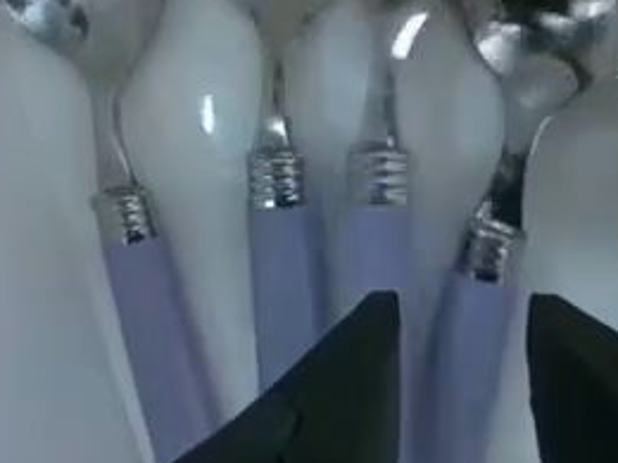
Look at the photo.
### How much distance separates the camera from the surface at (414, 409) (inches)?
5.6 inches

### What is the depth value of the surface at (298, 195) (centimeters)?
14.3 centimeters

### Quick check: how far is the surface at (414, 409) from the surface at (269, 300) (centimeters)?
3.4 centimeters

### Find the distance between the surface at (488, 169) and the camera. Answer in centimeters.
14.1 centimeters

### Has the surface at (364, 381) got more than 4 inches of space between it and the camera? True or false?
false

